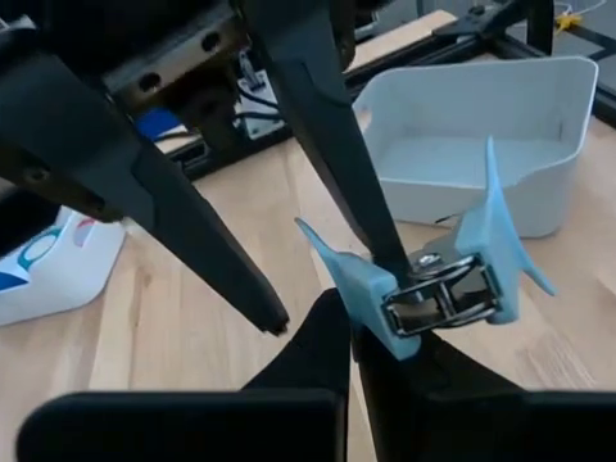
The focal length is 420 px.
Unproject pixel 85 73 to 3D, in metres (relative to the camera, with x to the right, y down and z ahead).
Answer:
(-0.056, -0.040, 0.105)

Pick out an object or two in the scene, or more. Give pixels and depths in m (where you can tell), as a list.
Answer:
- blue staple remover (443, 289): 0.078 m
- bin (481, 141)

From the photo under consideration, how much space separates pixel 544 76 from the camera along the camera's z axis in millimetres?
351

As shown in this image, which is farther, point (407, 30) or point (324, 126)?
point (407, 30)

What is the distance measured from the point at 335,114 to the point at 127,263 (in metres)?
0.460

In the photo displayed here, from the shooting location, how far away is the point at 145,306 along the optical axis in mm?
429

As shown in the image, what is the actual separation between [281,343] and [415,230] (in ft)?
0.503

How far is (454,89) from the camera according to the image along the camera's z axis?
39.8cm

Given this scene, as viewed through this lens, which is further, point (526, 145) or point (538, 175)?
point (526, 145)

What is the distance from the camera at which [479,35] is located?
524 millimetres

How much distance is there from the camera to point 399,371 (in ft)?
0.219

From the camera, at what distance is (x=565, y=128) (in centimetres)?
36.9

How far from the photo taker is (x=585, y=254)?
0.303 m

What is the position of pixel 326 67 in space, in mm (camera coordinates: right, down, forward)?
(4, -37, 93)

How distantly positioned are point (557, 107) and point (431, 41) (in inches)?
10.06

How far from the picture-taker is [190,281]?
0.430 meters

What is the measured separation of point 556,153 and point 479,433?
0.402 m

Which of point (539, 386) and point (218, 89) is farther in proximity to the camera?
point (539, 386)
